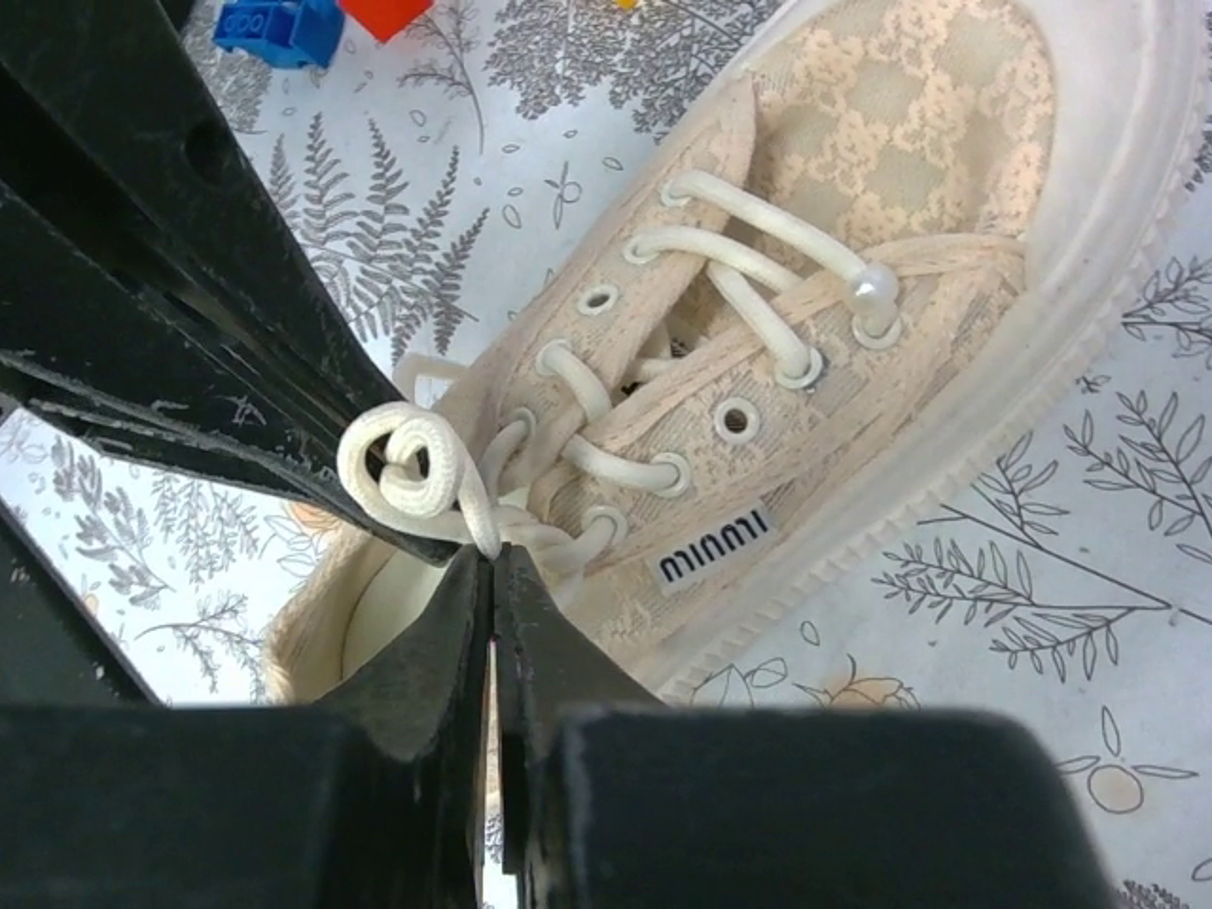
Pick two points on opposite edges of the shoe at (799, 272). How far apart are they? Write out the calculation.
True size ≈ 9.7 cm
Endpoints: (667, 136), (983, 462)
Size in the image = sqrt((983 - 667)^2 + (462 - 136)^2) = 454 px
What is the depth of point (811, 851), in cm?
3.0
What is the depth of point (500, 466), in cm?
16.1
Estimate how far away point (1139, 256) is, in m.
0.15
